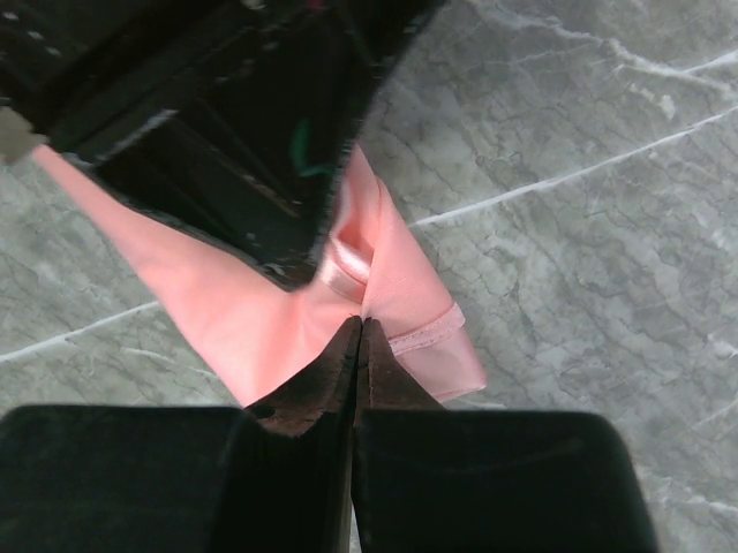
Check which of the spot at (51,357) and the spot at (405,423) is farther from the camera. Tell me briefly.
The spot at (51,357), I'd say.
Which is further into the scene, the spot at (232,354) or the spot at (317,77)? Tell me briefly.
The spot at (232,354) sits farther back.
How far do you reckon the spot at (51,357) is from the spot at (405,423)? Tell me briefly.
Roughly 18.3 cm.
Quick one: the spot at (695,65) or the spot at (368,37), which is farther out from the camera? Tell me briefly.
That would be the spot at (695,65).
